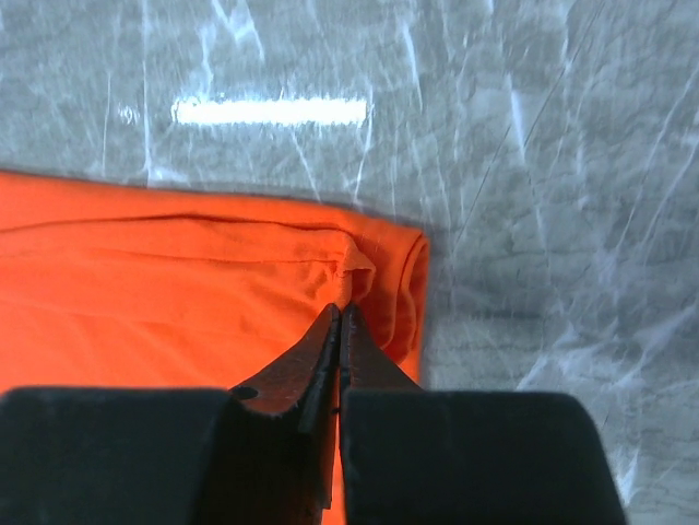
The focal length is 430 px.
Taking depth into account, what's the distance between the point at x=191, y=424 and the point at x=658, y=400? Roughly 163 millimetres.
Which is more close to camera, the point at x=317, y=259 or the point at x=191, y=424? The point at x=191, y=424 is in front.
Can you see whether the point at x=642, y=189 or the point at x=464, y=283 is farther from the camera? My answer is the point at x=464, y=283.
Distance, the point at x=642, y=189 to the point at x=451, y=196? About 56 millimetres, straight-line.
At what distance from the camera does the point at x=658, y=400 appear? It's 143 millimetres away.
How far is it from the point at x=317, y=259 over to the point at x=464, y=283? The distance is about 55 millimetres.
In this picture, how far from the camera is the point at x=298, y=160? It's roughly 157 millimetres from the lens.
